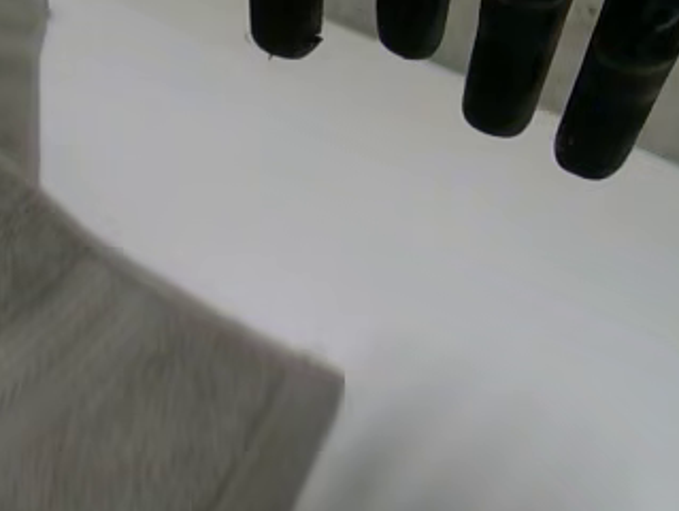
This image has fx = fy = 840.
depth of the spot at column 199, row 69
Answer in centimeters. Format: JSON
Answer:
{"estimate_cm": 58.9}
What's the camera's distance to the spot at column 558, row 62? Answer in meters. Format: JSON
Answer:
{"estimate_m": 0.674}
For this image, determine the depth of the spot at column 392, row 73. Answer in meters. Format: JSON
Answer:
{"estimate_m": 0.667}
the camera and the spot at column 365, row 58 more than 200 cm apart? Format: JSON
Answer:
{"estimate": false}
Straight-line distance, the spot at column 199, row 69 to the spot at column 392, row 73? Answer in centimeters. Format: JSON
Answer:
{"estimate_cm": 15.8}
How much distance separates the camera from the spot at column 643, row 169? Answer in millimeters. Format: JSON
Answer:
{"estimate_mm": 621}
